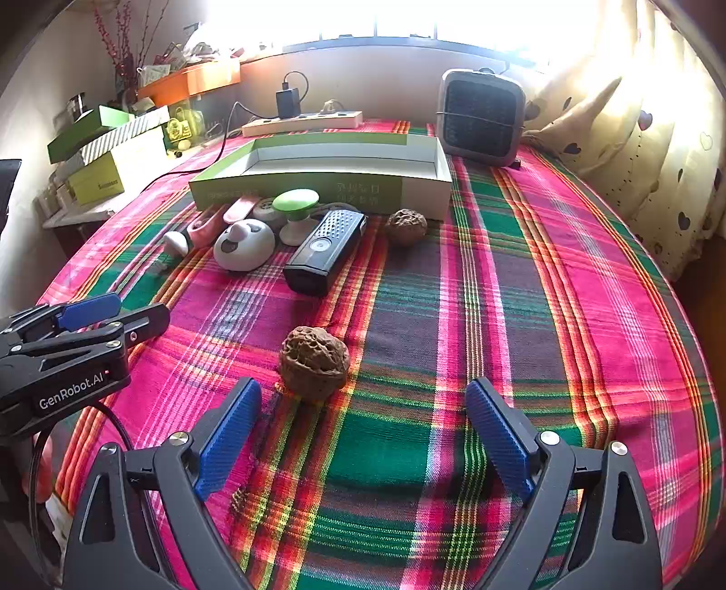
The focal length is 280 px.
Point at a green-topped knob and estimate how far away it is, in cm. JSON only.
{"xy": [296, 210], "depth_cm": 17.2}
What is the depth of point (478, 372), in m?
0.12
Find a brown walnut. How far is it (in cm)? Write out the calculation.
Pixel: (314, 362)
Opposite edges: (282, 343), (344, 385)
Size in pixels = sqrt((344 - 282)^2 + (385 - 343)^2) = 75 px
Actual size: about 3.0 cm
Distance = focal length * actual size / size in pixels = 280 * 3.0 / 75 = 11.2 cm
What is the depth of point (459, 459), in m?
0.10
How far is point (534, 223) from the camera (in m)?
0.22
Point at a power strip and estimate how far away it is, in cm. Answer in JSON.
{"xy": [302, 121], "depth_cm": 45.9}
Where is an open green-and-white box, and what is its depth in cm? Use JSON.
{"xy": [318, 186], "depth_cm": 20.4}
